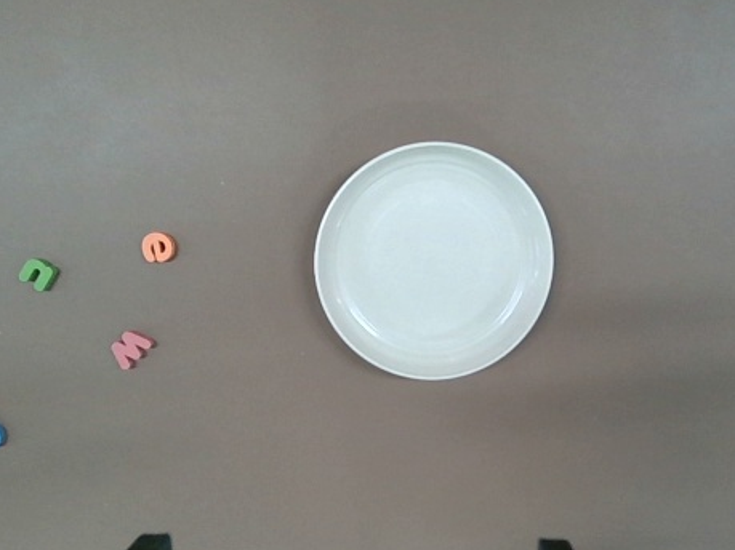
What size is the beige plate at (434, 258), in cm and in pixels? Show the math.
Real span ≈ 19.9 cm
Edge pixels: (314, 261), (553, 261)
Span in the image = 553 - 314 = 239 px
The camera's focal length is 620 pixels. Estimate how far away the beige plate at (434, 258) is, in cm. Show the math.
Distance from the camera = focal length * real span / span in the image = 620 * 19.9 / 239 = 51.6 cm
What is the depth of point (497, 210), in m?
0.52
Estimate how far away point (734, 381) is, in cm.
56.7
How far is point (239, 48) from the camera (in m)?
0.50
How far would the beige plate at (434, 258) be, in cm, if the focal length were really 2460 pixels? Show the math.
Distance from the camera = focal length * real span / span in the image = 2460 * 19.9 / 239 = 204.8 cm
